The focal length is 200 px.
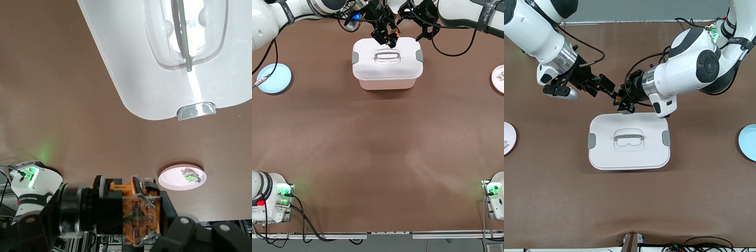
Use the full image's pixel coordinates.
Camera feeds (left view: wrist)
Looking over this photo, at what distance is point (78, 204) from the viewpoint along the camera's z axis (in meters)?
0.124

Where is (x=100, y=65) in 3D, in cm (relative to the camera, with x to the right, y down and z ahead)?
(-5.9, -13.9, 46.8)

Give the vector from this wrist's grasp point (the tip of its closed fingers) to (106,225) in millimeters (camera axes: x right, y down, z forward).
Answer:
(0, -2, -39)

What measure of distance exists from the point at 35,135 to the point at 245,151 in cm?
69.8

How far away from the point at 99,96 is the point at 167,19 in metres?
0.315

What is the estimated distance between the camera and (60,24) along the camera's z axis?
408 millimetres

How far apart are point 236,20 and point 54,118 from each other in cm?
50.6

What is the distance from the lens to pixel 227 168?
75.1 centimetres

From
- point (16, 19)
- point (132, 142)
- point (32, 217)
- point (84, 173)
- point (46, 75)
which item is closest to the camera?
point (32, 217)

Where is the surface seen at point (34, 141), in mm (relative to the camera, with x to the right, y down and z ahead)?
(-313, 53, 689)

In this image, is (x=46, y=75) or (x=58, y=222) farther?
(x=46, y=75)

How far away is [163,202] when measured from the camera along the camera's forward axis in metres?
0.134

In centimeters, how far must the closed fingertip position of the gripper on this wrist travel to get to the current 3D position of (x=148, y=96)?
21.0

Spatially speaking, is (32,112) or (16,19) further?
(32,112)

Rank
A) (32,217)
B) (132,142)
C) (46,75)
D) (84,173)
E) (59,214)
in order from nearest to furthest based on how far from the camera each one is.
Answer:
(32,217), (59,214), (46,75), (132,142), (84,173)

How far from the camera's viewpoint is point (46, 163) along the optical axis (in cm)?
79.1

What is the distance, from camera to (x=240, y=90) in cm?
31.8

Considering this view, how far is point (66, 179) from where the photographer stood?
2.883 feet

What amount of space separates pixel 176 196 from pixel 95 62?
0.750 m

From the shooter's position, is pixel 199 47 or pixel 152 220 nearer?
pixel 152 220

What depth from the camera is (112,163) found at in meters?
0.768

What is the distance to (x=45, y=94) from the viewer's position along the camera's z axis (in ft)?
1.768

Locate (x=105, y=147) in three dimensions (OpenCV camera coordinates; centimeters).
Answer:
(-7.1, 7.2, 69.4)

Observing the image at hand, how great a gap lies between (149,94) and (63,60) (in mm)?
245

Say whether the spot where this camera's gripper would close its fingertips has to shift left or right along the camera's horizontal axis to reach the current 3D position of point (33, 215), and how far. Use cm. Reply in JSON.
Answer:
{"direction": "left", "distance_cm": 4.0}

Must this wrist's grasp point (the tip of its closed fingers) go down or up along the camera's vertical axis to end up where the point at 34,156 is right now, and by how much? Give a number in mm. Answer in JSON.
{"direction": "down", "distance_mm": 51}

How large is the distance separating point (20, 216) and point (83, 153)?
320 mm
